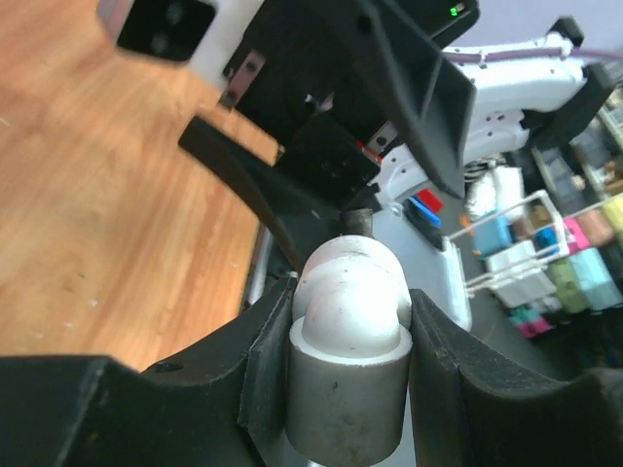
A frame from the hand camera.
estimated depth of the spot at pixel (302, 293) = 4.8 inches
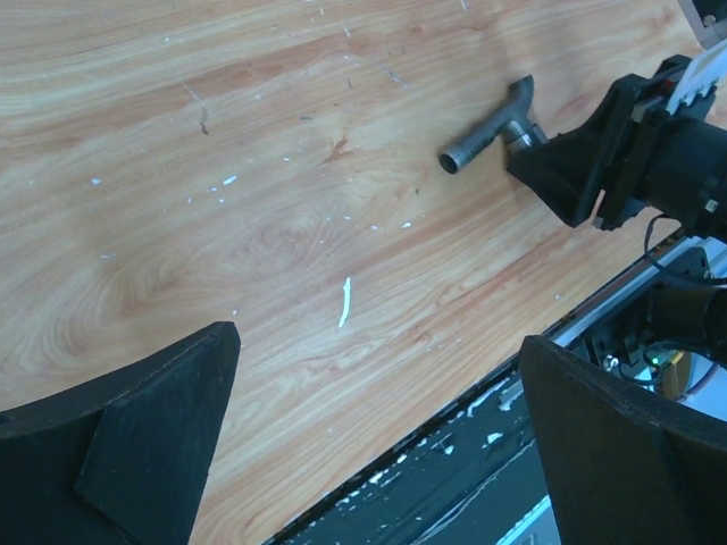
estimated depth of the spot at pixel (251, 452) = 11.8 inches
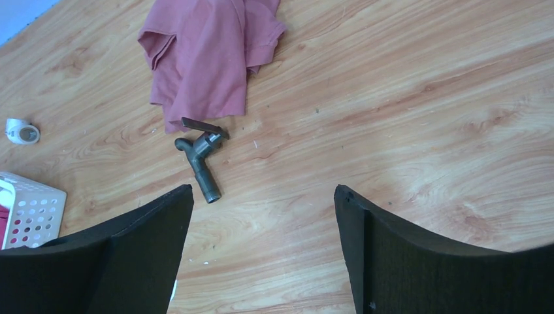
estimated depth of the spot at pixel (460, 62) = 11.4 inches
